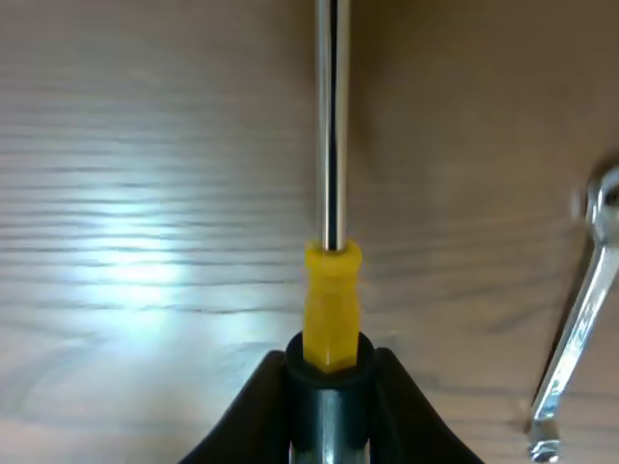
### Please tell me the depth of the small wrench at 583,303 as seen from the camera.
About 177 mm

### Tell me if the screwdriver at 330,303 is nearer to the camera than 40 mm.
No

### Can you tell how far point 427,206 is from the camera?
About 162 mm

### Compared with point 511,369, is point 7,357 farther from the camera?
No

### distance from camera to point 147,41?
About 129 mm

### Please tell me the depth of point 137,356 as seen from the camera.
About 182 mm

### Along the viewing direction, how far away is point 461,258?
About 174 mm

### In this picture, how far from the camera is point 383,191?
About 158 mm

